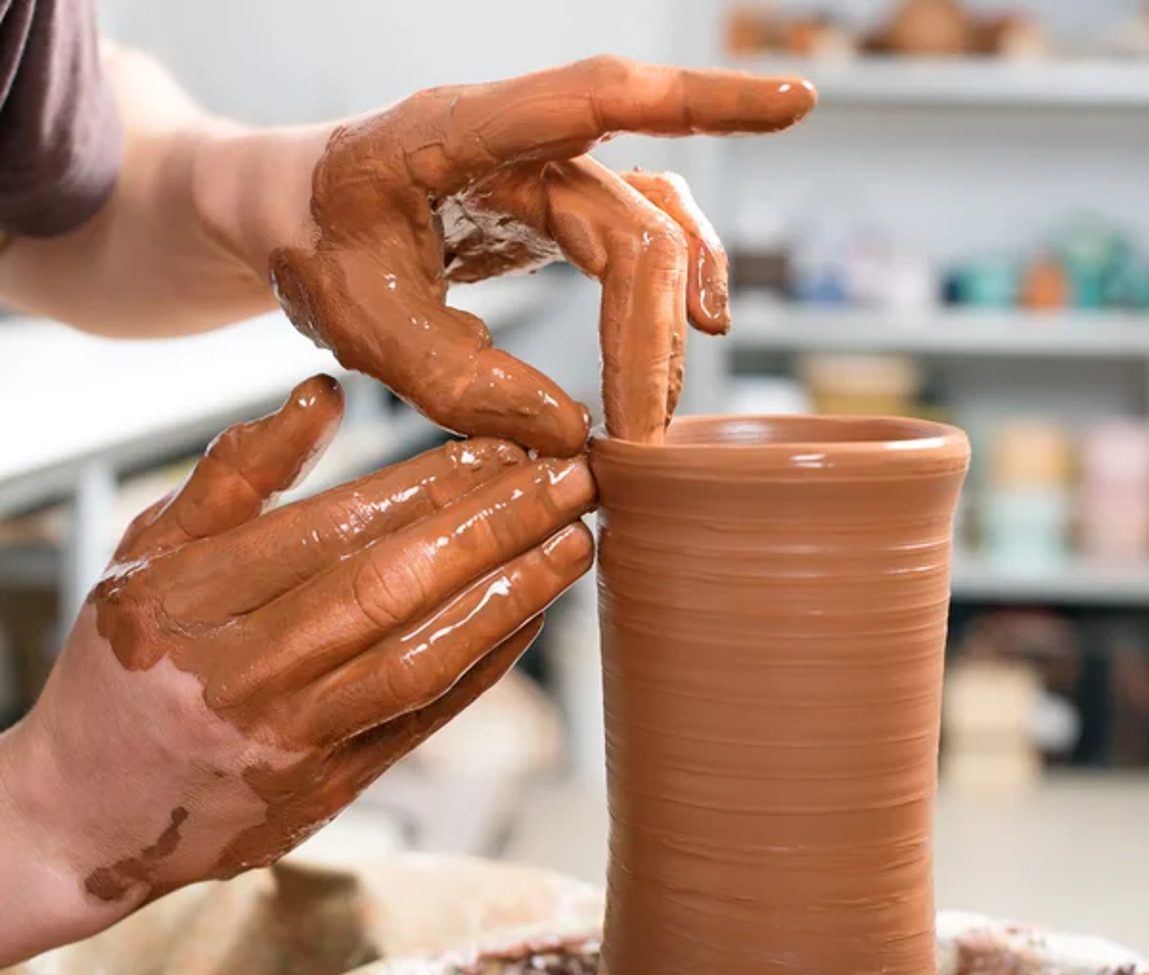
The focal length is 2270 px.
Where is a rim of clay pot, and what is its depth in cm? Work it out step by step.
Pixel: (797, 445)
Edges: (590, 445), (966, 445)
Apparent size = 966 − 590 = 376 px
True size ≈ 10.2 cm
Depth = focal length × true size / apparent size = 2270 × 10.2 / 376 = 61.6 cm
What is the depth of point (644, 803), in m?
0.638
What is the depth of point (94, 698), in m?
0.627
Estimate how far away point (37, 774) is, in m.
0.639
